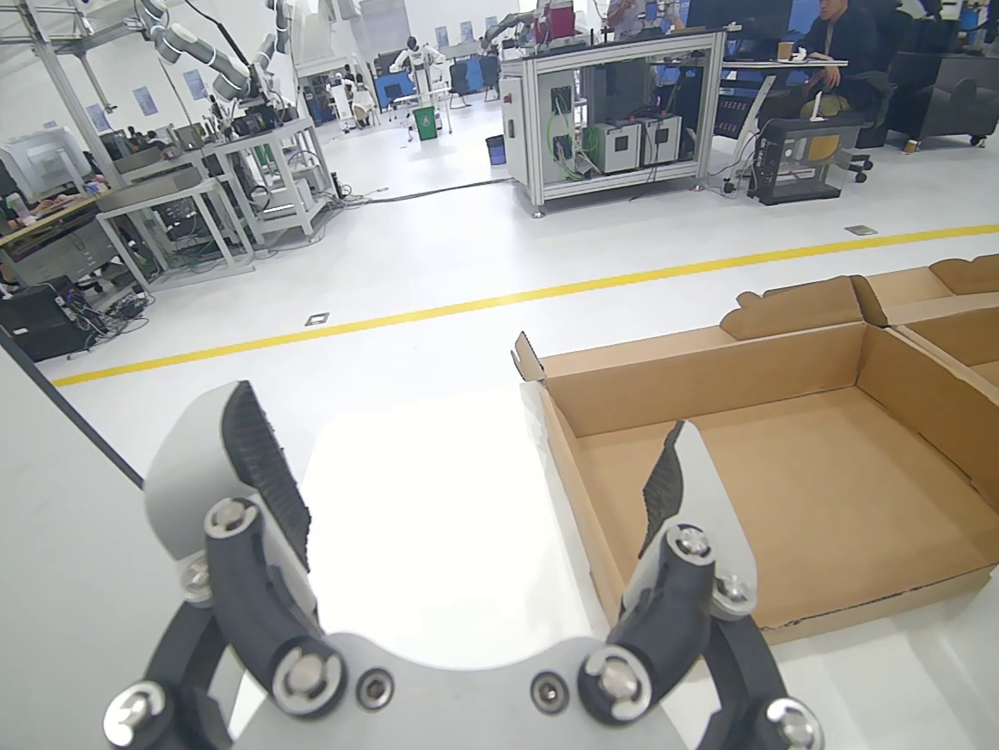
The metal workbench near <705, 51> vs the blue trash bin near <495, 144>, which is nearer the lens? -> The metal workbench.
